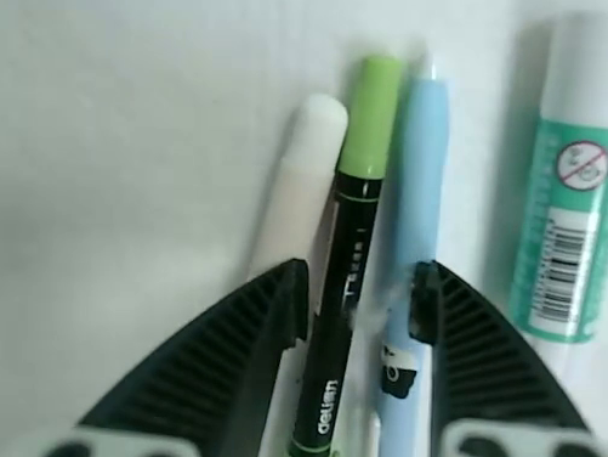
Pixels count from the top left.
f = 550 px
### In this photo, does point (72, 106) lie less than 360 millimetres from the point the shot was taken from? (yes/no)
Yes

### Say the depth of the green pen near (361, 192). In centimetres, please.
Looks like 14.5 centimetres.

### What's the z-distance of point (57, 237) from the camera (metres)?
It's roughly 0.165 metres from the lens.

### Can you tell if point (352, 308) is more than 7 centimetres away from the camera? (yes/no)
Yes

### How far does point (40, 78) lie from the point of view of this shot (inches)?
Maybe 5.9 inches.

